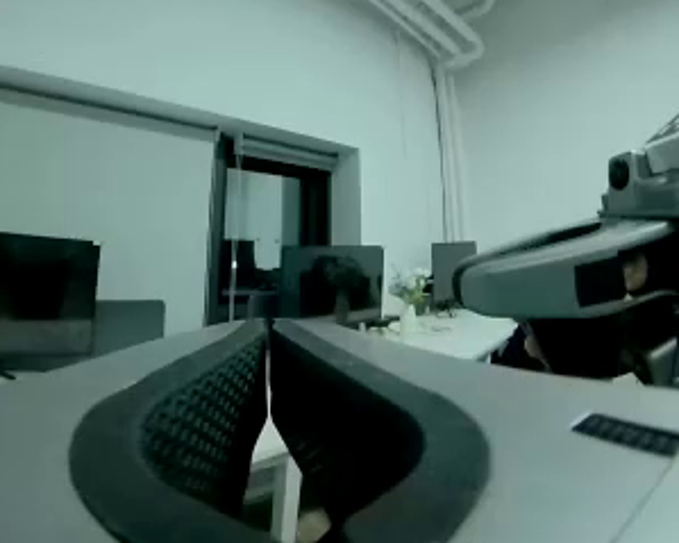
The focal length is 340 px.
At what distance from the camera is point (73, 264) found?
0.888m

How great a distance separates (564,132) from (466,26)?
118.4cm

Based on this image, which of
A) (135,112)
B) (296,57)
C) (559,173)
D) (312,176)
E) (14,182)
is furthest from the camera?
(559,173)

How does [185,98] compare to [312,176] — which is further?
[312,176]

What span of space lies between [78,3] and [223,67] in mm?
746

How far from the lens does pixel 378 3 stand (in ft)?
6.338

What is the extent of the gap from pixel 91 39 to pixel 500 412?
5.273 feet

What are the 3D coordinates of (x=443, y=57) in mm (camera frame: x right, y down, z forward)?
(1049, -1867, 2729)

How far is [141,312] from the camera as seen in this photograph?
1276mm

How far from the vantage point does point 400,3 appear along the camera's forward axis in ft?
6.346

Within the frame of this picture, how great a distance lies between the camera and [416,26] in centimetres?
231.3

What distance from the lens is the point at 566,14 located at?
85.90 inches

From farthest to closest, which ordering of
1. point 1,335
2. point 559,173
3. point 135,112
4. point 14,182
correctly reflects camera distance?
point 559,173 → point 135,112 → point 14,182 → point 1,335

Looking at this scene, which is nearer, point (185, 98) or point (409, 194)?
point (185, 98)

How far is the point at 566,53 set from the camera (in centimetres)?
226.8

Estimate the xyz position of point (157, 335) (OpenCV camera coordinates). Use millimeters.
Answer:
(-667, 274, 1224)

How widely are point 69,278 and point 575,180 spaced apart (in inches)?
123.59

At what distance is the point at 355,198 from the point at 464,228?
4.205ft

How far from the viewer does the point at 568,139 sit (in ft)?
7.909

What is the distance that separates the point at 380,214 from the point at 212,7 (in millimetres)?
1613

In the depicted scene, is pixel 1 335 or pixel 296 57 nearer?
pixel 1 335

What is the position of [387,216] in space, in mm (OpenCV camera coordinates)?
(322, -352, 2302)

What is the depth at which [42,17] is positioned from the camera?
74.7 centimetres
